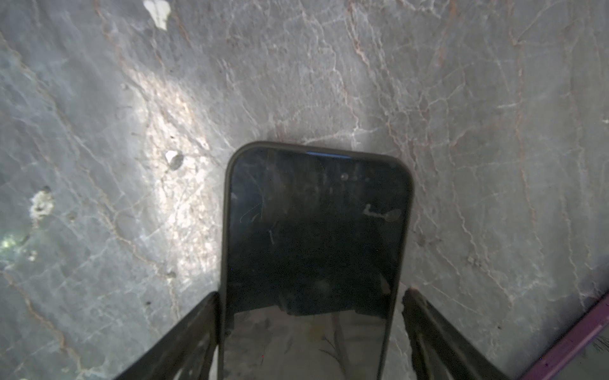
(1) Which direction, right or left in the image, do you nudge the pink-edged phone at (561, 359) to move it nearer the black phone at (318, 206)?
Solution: left
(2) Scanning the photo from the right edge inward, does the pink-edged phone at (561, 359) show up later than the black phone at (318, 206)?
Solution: no
